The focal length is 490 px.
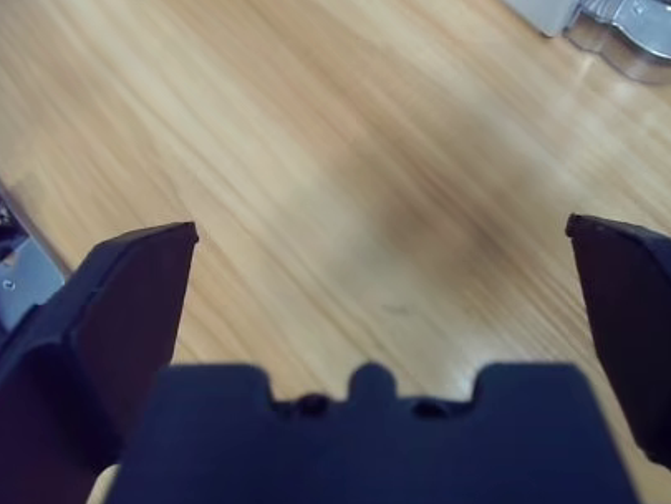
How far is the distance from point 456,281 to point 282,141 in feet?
0.382

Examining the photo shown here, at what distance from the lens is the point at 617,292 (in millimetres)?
95

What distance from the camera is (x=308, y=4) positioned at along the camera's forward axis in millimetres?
271

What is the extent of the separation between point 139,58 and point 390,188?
6.40 inches

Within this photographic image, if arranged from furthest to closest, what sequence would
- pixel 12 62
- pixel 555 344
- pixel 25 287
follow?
pixel 12 62
pixel 25 287
pixel 555 344

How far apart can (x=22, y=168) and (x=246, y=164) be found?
13.3 centimetres

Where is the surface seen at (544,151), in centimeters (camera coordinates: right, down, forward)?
(10.3, -5.0, 23.7)

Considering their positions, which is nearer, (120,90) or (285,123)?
(285,123)

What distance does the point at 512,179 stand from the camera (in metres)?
0.238

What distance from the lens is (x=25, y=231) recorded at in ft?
0.913

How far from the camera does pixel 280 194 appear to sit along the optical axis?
0.260 m

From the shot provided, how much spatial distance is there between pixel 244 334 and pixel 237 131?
108mm

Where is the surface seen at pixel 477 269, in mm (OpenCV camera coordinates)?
(70, 9, 236)

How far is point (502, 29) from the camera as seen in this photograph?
249mm

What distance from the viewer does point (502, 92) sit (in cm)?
24.4

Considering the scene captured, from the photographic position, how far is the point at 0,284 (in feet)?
0.913

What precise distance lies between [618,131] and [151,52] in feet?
0.833

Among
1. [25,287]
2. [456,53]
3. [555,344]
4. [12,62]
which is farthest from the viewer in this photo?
[12,62]

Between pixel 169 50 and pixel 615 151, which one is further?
pixel 169 50

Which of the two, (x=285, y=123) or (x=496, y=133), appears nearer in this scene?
(x=496, y=133)

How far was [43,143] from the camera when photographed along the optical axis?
11.47 inches

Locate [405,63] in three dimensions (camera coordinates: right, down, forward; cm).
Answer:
(3.7, -9.9, 25.6)

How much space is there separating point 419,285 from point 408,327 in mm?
21
